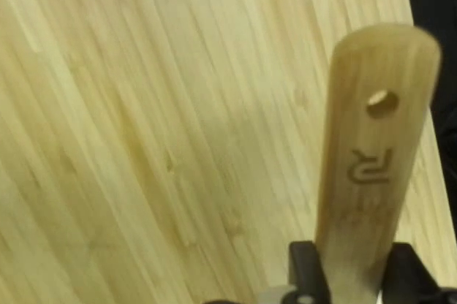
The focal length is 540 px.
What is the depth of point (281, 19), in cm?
22.1
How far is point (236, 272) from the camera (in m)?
0.256
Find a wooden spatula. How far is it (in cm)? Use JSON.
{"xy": [387, 55], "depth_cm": 11.9}
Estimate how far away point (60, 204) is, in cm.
22.7
